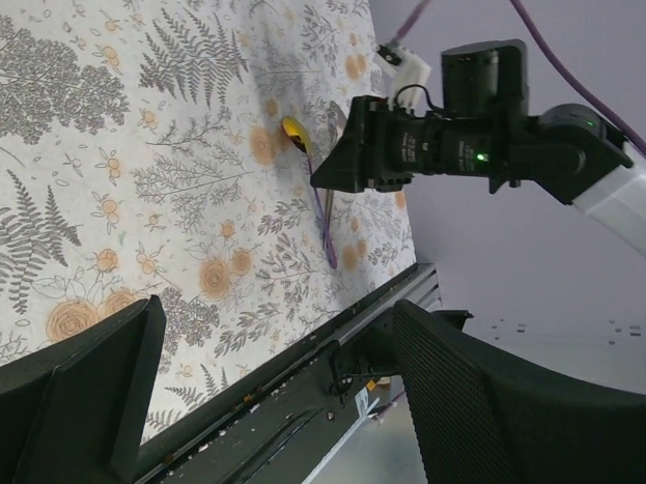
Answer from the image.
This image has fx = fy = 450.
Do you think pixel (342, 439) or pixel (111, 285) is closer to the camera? Pixel (111, 285).
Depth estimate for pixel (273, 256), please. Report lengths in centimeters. 51.4 cm.
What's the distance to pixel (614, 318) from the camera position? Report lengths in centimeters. 78.7 cm.
